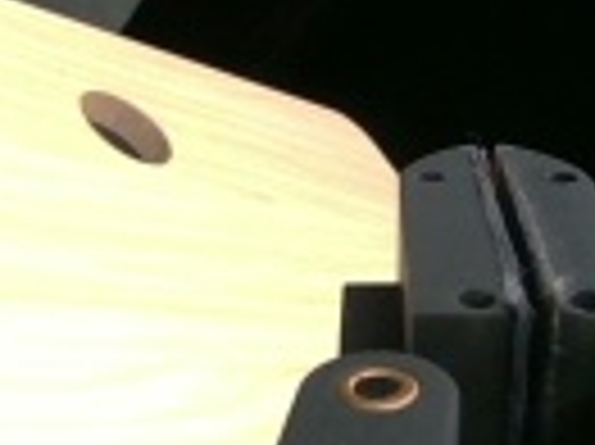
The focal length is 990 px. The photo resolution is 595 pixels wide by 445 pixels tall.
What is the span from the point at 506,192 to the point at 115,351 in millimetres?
263

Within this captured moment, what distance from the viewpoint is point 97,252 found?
1.261 feet

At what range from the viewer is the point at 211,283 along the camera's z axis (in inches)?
16.51

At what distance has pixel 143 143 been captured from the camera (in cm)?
47.0

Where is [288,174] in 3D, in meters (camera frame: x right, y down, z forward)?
(-0.003, -0.027, 0.551)

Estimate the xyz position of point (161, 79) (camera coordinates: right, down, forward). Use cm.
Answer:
(-7.1, -7.7, 53.6)

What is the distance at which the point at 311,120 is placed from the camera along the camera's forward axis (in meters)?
0.636

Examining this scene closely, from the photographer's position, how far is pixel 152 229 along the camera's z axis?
0.421 meters

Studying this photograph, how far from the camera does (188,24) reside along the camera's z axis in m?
1.680

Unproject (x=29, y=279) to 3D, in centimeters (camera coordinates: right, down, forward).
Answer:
(-9.0, 1.9, 34.8)

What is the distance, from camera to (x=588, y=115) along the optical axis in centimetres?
146.2

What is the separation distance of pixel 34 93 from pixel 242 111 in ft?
0.519

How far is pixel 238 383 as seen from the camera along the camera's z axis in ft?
1.250

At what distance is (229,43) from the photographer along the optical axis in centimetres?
173.5
